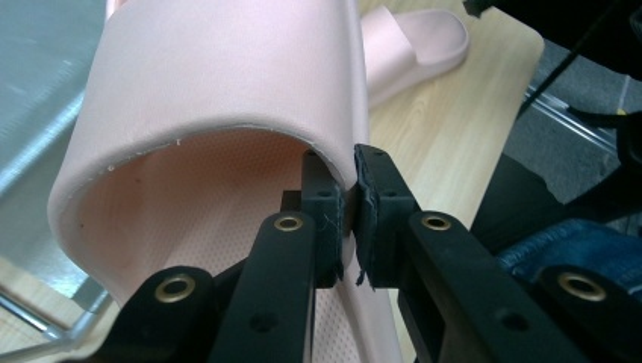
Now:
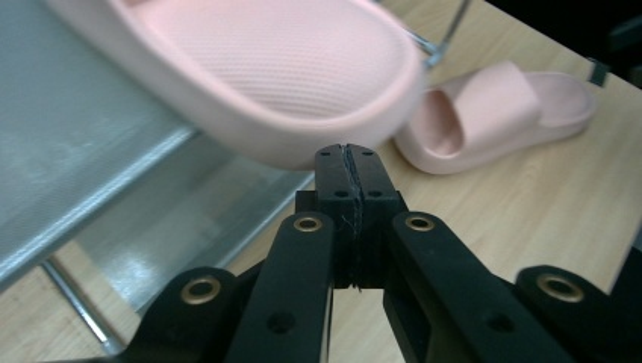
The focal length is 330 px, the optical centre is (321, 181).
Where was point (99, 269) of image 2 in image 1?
[23, 269]
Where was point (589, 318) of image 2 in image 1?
on the gripper
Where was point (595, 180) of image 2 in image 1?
[473, 106]
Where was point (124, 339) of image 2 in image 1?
[65, 324]
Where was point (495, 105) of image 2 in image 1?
[374, 52]
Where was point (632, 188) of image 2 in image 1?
[501, 108]
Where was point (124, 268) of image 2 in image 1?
[50, 262]
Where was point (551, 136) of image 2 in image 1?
[434, 72]
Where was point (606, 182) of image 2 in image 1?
[482, 106]
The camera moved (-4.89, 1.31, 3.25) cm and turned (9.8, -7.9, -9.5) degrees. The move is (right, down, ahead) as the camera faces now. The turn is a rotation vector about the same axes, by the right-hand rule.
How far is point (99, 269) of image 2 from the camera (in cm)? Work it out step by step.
In image 1: (23, 269)
Lens distortion: small
With the camera's turn undone = (23, 269) rotated by (-9.8, 7.9, 9.5) degrees = (72, 274)
Shift in x = 72 − 99 = -27 px
Pixels from centre = 72 − 321 = -249 px
Depth = (focal length × move right − pixels from centre × move ahead) ÷ shift = (330 × (-4.89) − (-249) × 3.25) ÷ (-27) = (-1613.7 − (-809.25)) ÷ (-27) = -804.45 ÷ (-27) = 29.8 cm
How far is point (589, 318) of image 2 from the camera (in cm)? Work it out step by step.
In image 1: it moves with the camera, so can't triangulate
Depth by eye ≈ 5.4 cm
